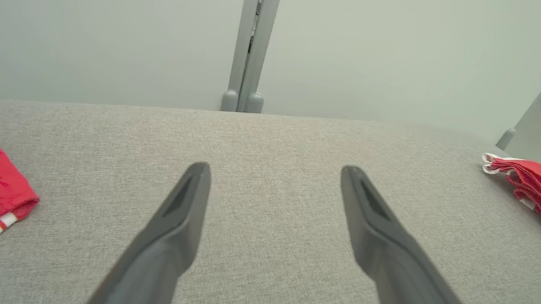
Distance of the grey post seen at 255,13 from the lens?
0.726 m
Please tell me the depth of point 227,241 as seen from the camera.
0.266 m
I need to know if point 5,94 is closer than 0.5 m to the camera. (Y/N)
N
